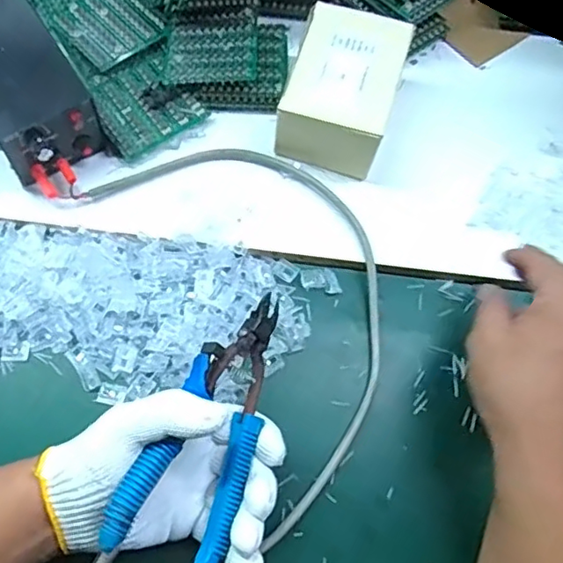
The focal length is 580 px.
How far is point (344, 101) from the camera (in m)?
0.472
